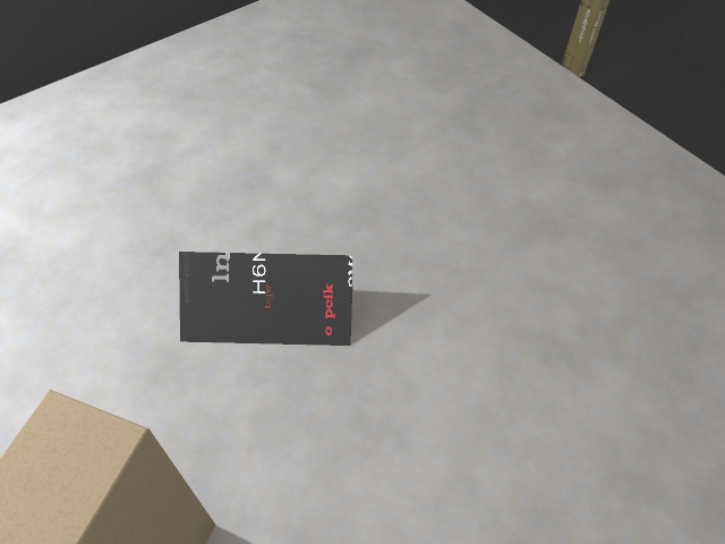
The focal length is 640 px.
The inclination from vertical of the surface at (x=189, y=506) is 0 deg.
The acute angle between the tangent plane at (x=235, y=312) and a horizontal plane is 43 deg.
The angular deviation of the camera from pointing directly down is 35 deg.
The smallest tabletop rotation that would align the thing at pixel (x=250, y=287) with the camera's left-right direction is 1 deg.
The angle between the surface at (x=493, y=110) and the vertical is 90 deg.
